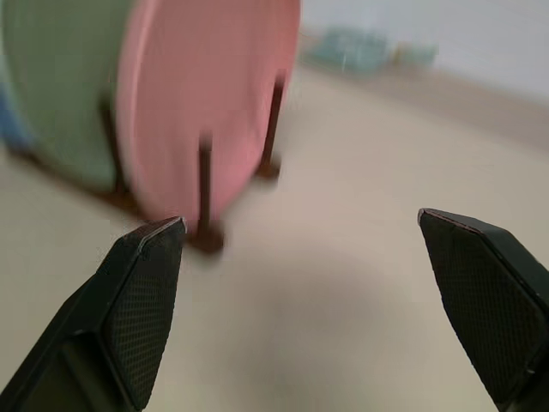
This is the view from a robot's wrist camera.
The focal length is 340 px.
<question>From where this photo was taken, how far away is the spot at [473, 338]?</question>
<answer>0.075 m.</answer>
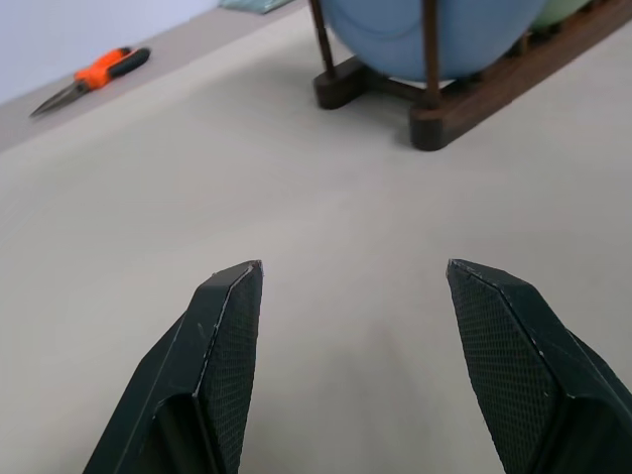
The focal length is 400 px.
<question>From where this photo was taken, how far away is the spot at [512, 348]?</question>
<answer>0.070 m.</answer>
